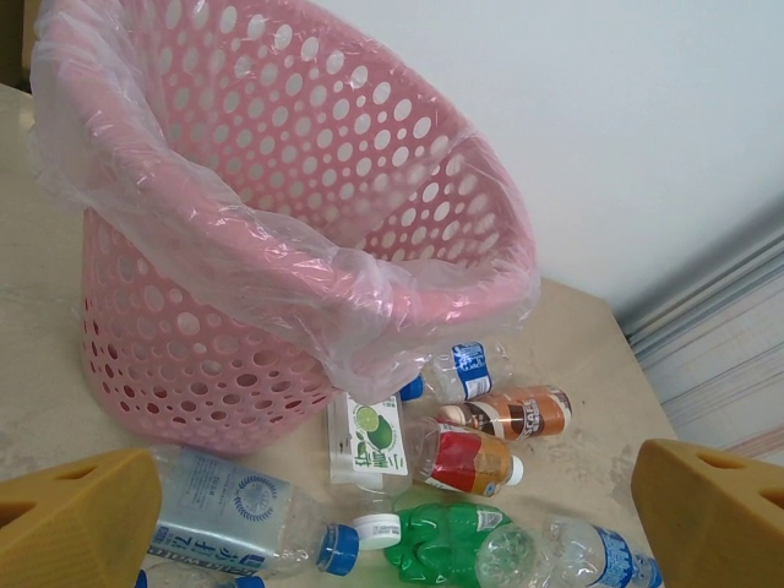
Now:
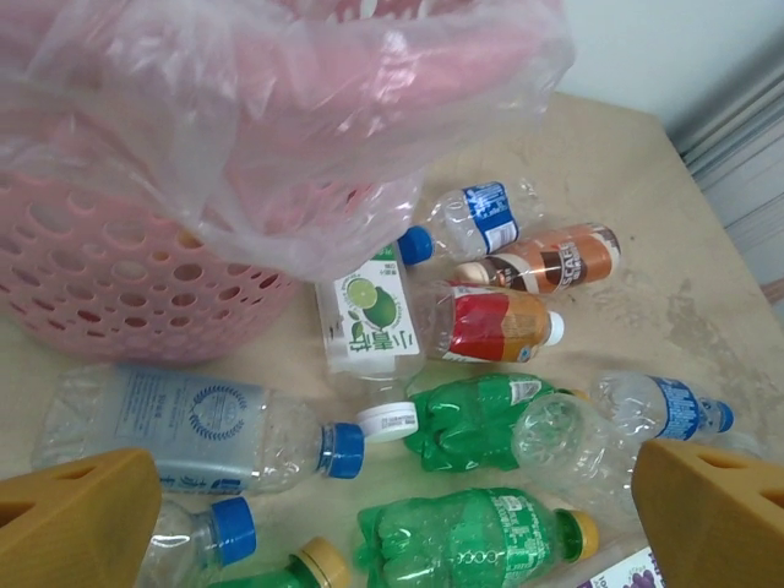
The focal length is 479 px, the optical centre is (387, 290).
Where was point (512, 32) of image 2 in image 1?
[511, 286]
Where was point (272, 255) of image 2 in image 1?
[356, 386]
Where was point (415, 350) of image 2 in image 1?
[405, 472]
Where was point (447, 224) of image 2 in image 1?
[436, 371]
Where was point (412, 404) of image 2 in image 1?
[397, 518]
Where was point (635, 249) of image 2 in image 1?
[585, 412]
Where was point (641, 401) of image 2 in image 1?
[584, 545]
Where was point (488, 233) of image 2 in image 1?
[467, 383]
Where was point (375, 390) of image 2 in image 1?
[368, 501]
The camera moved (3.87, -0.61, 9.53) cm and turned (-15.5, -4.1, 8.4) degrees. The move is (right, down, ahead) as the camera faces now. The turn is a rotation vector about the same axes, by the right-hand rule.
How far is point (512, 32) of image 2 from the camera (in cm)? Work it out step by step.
Match in image 1: (511, 286)
Lens distortion: small
With the camera's turn undone = (511, 286) rotated by (15.5, 4.1, -8.4) degrees = (543, 129)
Disparity in y = 129 − 32 = 97 px
Pixels from centre = 129 − 290 = -161 px
Depth = (focal length × move down − pixels from centre × move ahead) / disparity = (479 × (-0.61) − (-161) × 9.53) / 97 = (-292.19 − (-1534.33)) / 97 = 1242.14 / 97 = 12.8 cm
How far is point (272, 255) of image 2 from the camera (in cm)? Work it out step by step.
Match in image 1: (356, 386)
Lens distortion: small
With the camera's turn undone = (356, 386) rotated by (15.5, 4.1, -8.4) degrees = (395, 256)
Disparity in x = 395 − 272 = 123 px
Pixels from centre = 395 − 387 = 8 px
Depth = (focal length × move right − pixels from centre × move ahead) / disparity = (479 × 3.87 − 8 × 9.53) / 123 = (1853.73 − 76.24) / 123 = 1777.49 / 123 = 14.5 cm
